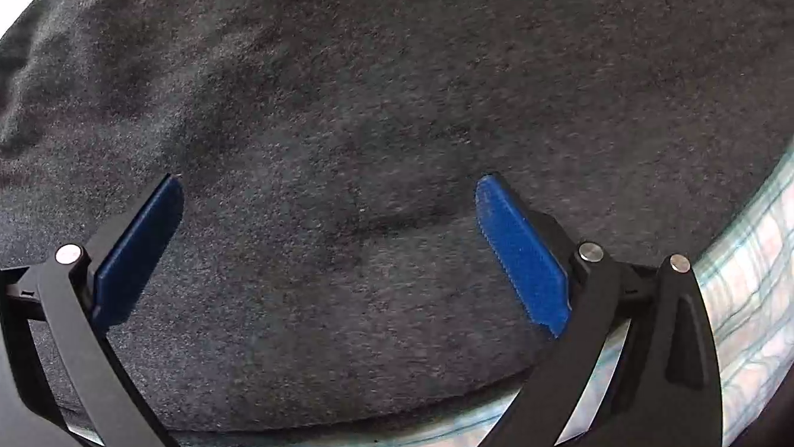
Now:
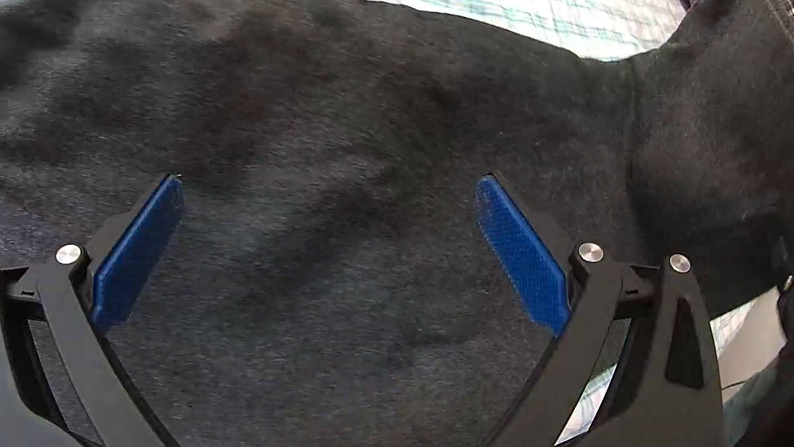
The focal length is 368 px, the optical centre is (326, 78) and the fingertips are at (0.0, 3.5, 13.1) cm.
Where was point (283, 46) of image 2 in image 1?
out of view
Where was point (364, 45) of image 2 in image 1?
out of view
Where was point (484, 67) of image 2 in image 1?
out of view
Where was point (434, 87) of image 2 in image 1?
out of view
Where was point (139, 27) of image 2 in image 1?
[61, 21]
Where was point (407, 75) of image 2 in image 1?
out of view
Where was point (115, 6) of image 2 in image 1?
[49, 19]
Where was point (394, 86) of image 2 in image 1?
out of view
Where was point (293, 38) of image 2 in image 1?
out of view
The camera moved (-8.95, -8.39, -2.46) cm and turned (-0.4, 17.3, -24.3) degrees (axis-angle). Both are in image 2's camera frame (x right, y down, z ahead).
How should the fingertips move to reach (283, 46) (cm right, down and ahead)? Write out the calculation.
Match in image 1: out of view, so can't triangulate
Estimated depth ≈ 17.1 cm
Right of the camera = (x - centre x) · depth / focal length = (283 - 326) · 17.1 / 368 = -2.0 cm
Down from the camera = (y - centre y) · depth / focal length = (46 - 78) · 17.1 / 368 = -1.5 cm
Offset = (right, down, depth) - fingertips = (-2.0, -1.5, 17.1) - (0.0, 3.5, 13.1) = (-2.0, -5.0, 4.0) cm
Is that point where the fingertips would close? no
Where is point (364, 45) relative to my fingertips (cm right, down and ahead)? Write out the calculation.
Match in image 1: out of view, so can't triangulate
Estimated depth ≈ 18.1 cm
Right of the camera = (x - centre x) · depth / focal length = (364 - 326) · 18.1 / 368 = 1.9 cm
Down from the camera = (y - centre y) · depth / focal length = (45 - 78) · 18.1 / 368 = -1.6 cm
Offset = (right, down, depth) - fingertips = (1.9, -1.6, 18.1) - (0.0, 3.5, 13.1) = (1.9, -5.1, 5.0) cm
Is that point where the fingertips would close? no
